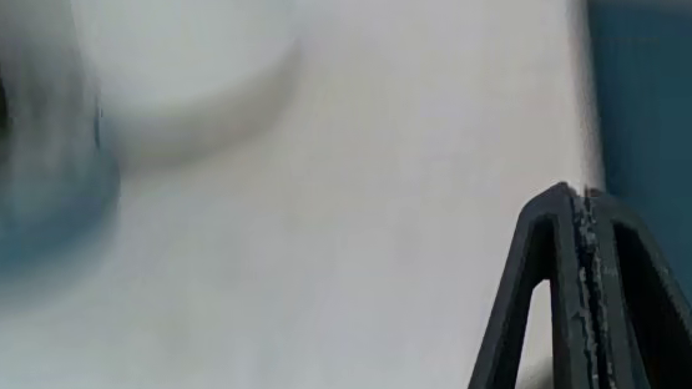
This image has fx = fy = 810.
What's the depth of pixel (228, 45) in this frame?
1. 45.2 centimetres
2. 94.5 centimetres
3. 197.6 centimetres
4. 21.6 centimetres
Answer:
1
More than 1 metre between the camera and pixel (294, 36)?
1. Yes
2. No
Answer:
2
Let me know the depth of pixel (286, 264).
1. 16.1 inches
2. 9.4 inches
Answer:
1
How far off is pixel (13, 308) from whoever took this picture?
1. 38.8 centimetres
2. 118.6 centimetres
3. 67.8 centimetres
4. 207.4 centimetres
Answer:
1
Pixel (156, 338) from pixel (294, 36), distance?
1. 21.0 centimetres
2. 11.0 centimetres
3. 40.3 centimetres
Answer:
1
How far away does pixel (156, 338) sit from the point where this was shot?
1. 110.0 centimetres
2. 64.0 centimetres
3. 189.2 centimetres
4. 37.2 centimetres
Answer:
4
